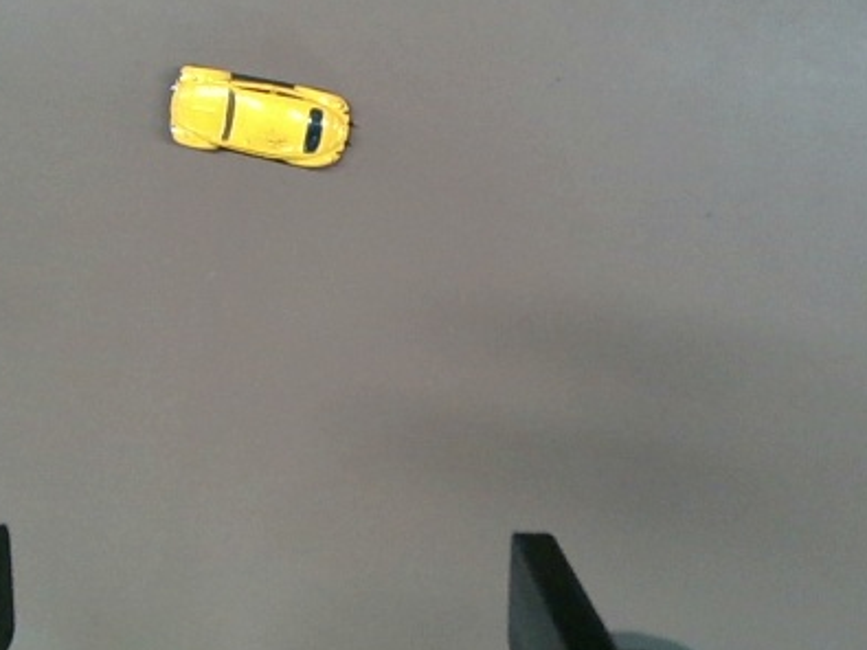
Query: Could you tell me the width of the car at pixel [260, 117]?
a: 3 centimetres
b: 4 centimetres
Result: b
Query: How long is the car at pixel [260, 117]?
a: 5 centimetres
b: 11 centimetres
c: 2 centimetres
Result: b
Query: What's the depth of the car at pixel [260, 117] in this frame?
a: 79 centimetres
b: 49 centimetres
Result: b
